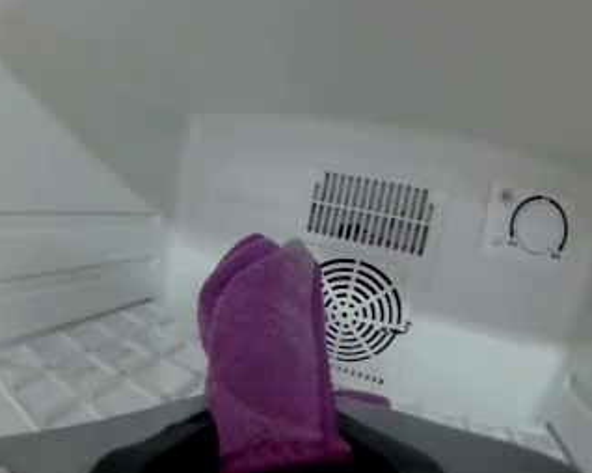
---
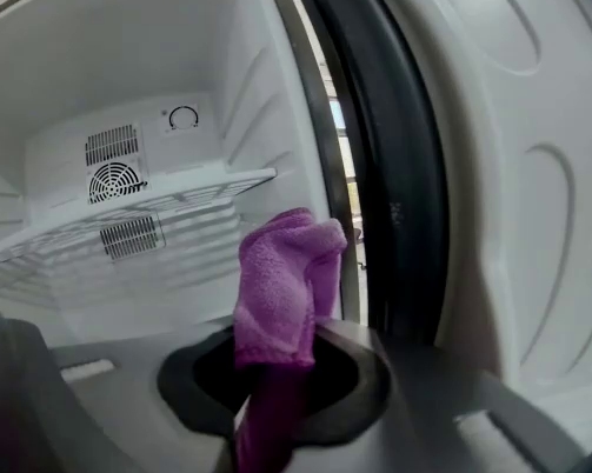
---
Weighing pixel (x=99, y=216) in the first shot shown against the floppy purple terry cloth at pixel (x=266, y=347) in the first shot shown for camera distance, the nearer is the floppy purple terry cloth at pixel (x=266, y=347) in the first shot shown.
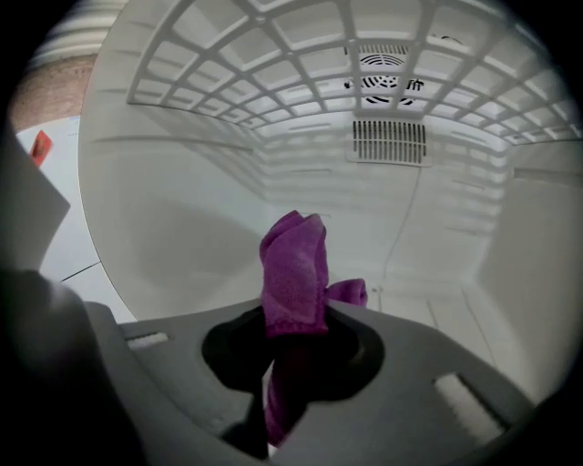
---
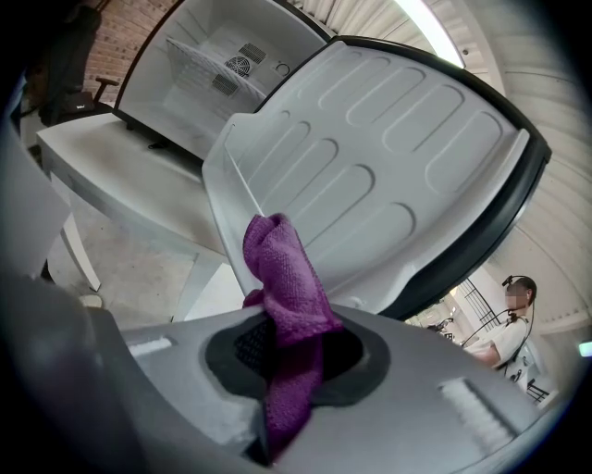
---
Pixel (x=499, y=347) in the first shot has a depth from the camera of 16.2 cm.
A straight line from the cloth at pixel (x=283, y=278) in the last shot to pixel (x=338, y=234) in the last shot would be 8.3 cm long.
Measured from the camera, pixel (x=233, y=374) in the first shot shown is 8.3 cm away.
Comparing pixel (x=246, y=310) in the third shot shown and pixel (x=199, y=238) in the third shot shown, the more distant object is pixel (x=199, y=238) in the third shot shown.
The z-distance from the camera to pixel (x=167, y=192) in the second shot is 9.1 cm.
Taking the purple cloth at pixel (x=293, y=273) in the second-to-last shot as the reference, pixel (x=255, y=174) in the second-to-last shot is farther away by 10.3 cm.
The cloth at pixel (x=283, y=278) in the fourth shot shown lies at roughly 9.2 cm from the camera.
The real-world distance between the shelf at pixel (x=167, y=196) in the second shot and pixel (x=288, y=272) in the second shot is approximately 8.7 cm.
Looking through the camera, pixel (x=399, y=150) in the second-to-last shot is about 12.4 cm away.
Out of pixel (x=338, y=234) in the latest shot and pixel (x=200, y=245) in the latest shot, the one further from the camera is pixel (x=200, y=245) in the latest shot.
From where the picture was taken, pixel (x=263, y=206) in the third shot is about 21.2 cm away.
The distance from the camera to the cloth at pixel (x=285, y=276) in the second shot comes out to 8.8 cm.
